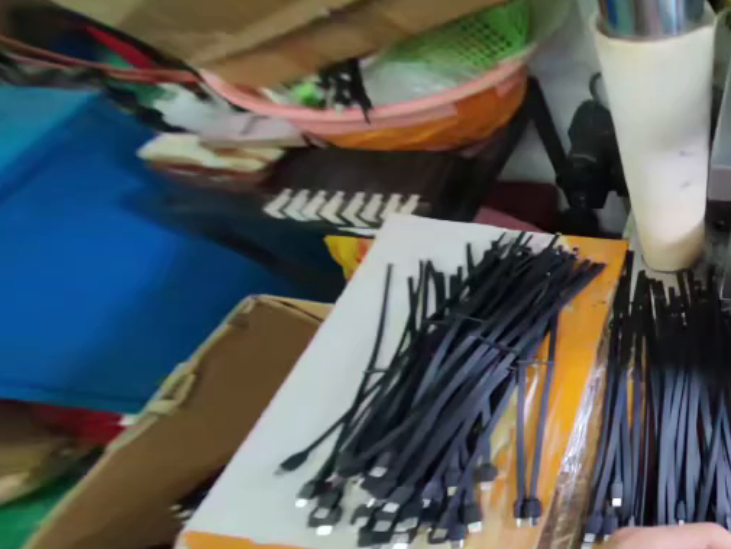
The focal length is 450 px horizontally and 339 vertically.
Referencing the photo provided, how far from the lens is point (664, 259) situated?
354 millimetres

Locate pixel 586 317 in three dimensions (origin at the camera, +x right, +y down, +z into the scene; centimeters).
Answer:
(15.3, 3.7, 38.1)

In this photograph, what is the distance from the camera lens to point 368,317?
1.620 ft

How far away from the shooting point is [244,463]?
452mm

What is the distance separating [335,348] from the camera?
19.18 inches

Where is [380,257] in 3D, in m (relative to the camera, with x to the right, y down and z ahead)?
(0.007, -0.024, 0.532)

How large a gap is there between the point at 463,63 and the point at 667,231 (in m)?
0.391

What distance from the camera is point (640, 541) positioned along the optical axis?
0.166 meters

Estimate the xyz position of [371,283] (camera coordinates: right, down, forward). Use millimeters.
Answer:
(-2, 8, 517)

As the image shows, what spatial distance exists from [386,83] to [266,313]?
0.408m

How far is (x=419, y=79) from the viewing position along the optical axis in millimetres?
632

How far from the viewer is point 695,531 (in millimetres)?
158

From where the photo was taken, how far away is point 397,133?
0.643 metres

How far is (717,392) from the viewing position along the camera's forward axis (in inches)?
10.96
